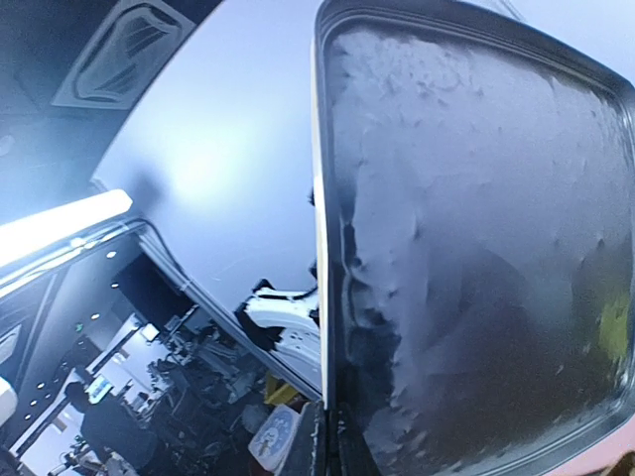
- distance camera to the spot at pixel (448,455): 132 mm
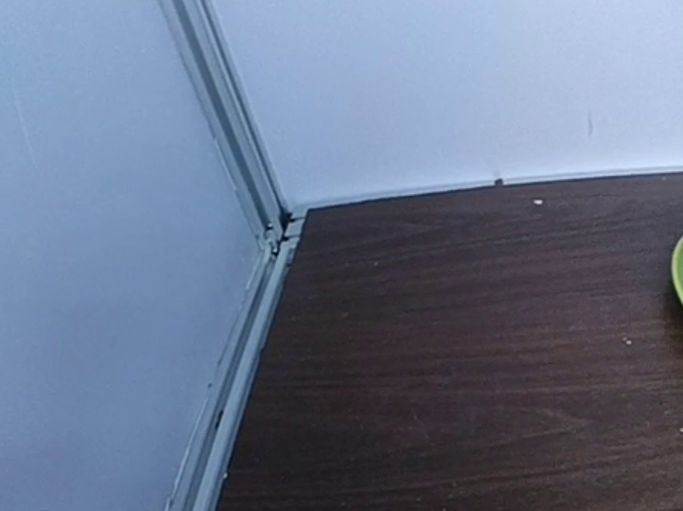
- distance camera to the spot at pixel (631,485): 201 mm
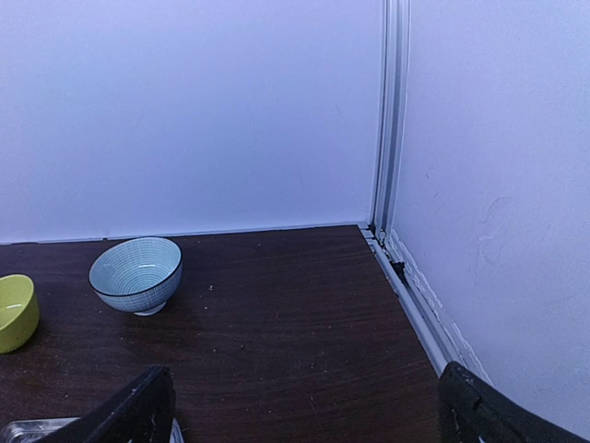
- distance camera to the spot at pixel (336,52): 402 mm
